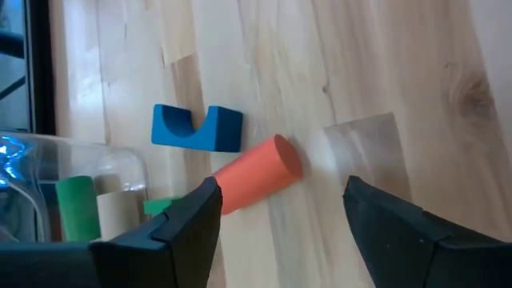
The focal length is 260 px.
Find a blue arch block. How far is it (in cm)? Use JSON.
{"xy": [218, 136], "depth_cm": 16.8}
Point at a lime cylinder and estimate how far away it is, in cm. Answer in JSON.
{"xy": [75, 187], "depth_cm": 23.8}
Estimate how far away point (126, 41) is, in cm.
25.7
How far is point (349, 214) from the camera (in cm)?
10.0
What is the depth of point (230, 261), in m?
0.191
